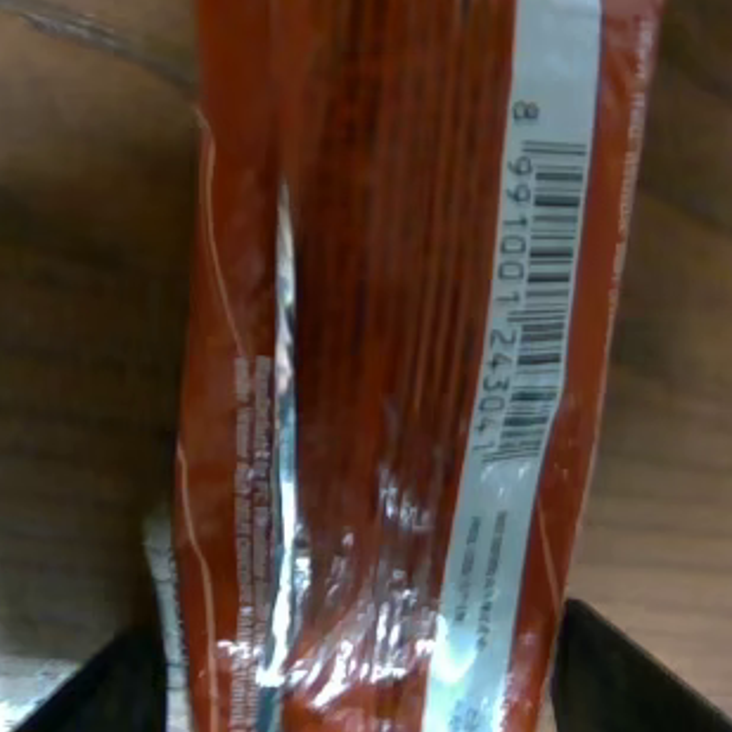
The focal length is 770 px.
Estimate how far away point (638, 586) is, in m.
0.117
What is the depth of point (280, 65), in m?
0.069
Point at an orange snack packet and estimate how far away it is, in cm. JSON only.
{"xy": [422, 103], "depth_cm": 6.9}
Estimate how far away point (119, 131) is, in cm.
7.9
